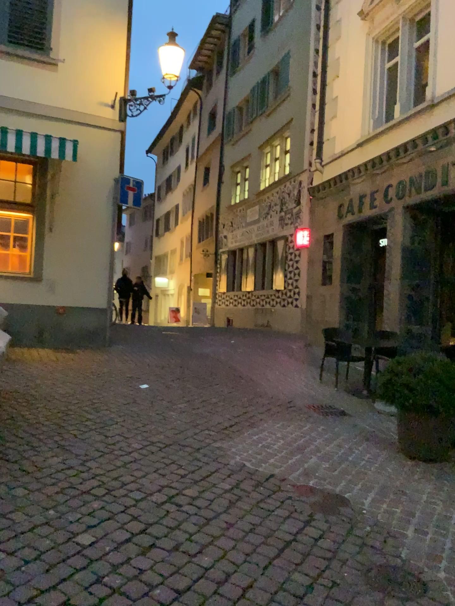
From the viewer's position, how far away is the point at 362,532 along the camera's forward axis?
292cm

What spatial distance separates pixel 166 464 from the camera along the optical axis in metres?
3.62

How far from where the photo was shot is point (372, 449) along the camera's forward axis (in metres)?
4.42

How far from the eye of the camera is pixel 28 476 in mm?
3164

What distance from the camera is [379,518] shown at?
3113 millimetres

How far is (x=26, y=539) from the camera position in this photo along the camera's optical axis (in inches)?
96.6

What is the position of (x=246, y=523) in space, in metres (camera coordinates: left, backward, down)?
(-0.11, -2.88, 1.30)

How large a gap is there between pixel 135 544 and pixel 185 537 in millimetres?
270

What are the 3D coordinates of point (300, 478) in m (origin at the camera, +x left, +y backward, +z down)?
(-0.54, -3.63, 1.31)

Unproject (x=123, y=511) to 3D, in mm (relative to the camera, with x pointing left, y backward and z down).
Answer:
(586, -2852, 1220)

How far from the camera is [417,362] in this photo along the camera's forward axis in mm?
4398

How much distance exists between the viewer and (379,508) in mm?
3244

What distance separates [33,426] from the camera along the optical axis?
161 inches

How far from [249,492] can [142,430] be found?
4.36 feet
